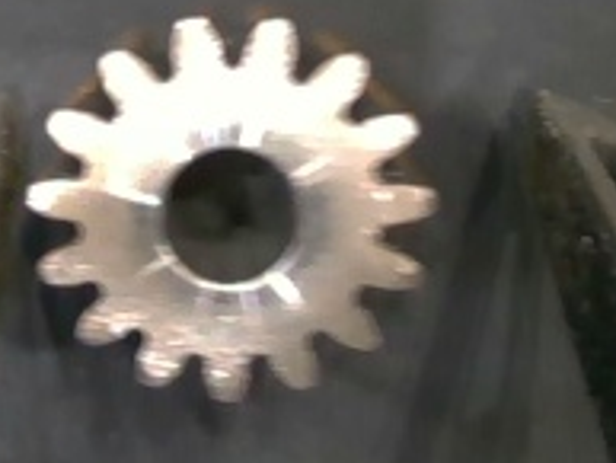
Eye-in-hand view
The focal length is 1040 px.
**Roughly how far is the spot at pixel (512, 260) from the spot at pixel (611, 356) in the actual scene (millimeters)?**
roughly 37 mm

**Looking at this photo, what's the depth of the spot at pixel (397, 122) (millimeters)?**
roughly 111 mm

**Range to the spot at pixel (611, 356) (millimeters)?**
roughly 104 mm

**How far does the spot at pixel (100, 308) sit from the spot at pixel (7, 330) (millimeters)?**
roughly 30 mm

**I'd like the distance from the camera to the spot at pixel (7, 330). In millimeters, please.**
roughly 136 mm

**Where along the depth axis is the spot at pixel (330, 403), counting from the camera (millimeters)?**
roughly 143 mm

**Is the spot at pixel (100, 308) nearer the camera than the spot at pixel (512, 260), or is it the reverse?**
the spot at pixel (100, 308)

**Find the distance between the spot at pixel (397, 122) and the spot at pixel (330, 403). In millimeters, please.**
roughly 48 mm

